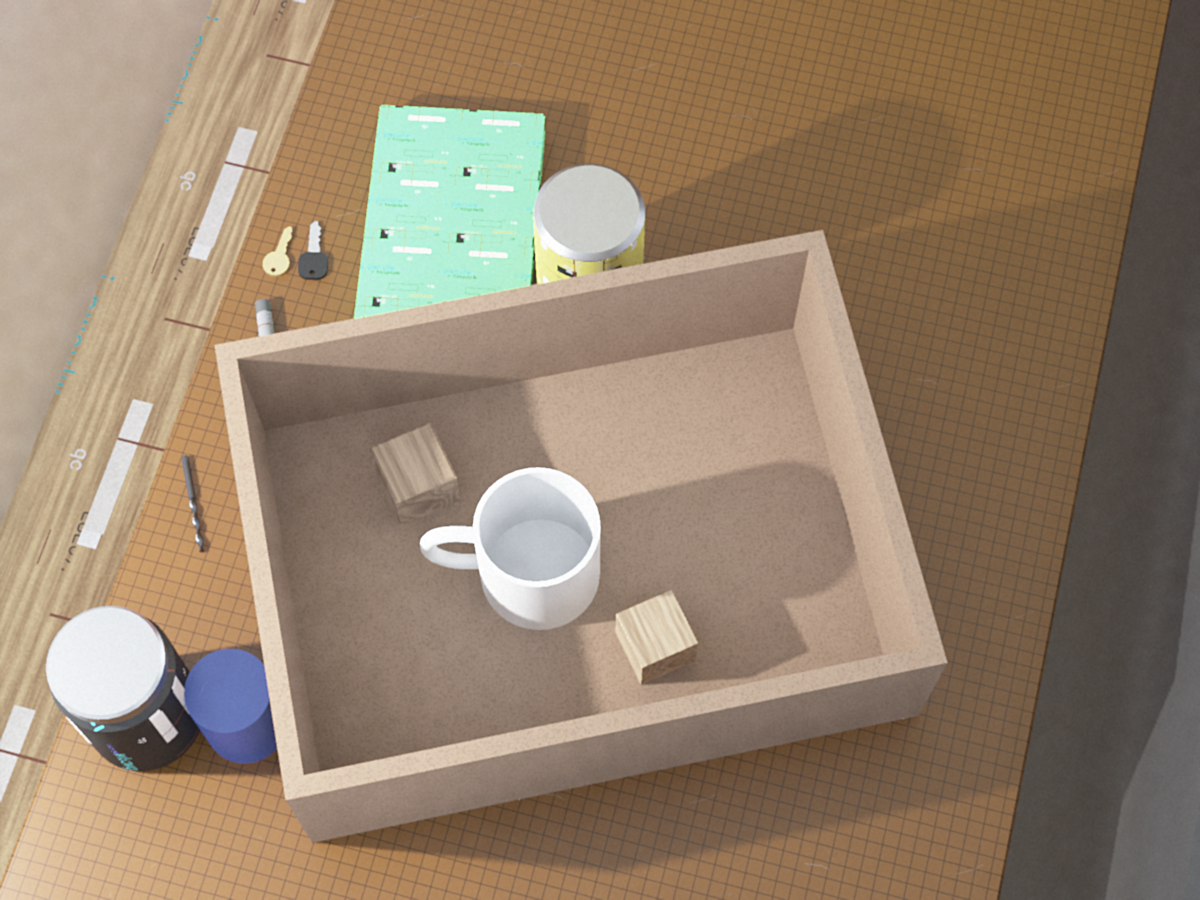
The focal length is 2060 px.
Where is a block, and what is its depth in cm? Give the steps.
Position in the image: (415, 474)
Opposite edges: (399, 435), (432, 512)
Apparent span = √((432 - 399)² + (512 - 435)²) = 84 px
Real span ≈ 5.7 cm
Distance from the camera = focal length · real span / apparent span = 2060 · 5.7 / 84 = 139.8 cm
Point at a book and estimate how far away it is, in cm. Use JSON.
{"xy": [449, 206], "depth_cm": 146.6}
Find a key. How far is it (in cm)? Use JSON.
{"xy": [279, 257], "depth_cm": 146.9}
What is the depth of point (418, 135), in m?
1.49
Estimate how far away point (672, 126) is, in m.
1.51
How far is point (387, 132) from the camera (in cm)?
148.9
